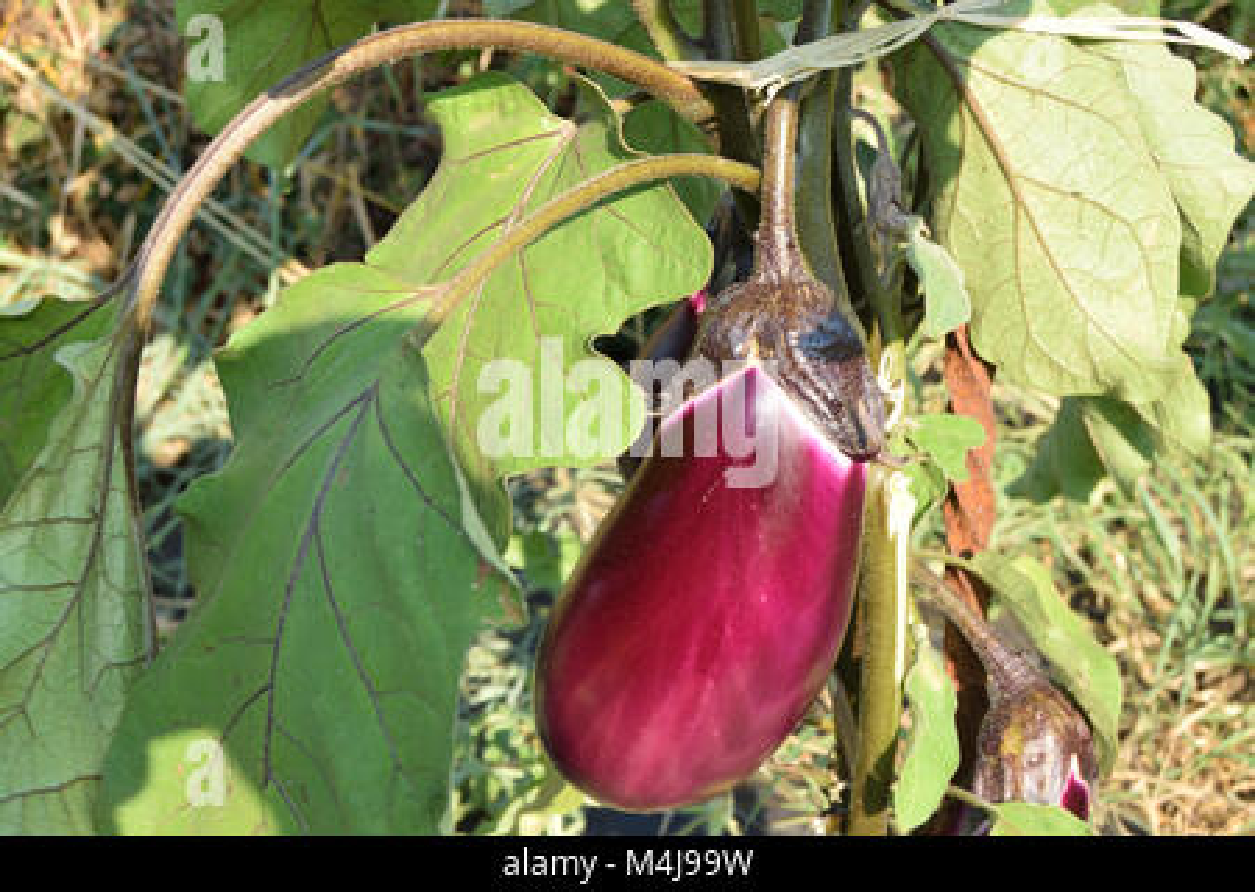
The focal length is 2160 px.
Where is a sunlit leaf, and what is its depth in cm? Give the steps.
Pixel: (927, 737)
Endpoints: (913, 829), (927, 631)
Size in the image = √((927 − 913)² + (829 − 631)²) = 198 px
Actual size ≈ 6.9 cm
Distance from the camera = focal length × actual size ÷ size in the image = 2160 × 6.9 ÷ 198 = 75.3 cm
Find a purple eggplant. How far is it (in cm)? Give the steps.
Pixel: (720, 539)
Endpoints: (637, 806), (793, 104)
Size in the image = √((793 − 637)² + (806 − 104)²) = 719 px
Actual size ≈ 23.2 cm
Distance from the camera = focal length × actual size ÷ size in the image = 2160 × 23.2 ÷ 719 = 69.7 cm
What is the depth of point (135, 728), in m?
0.65
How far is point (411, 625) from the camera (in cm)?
63.8
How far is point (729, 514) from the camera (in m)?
0.69
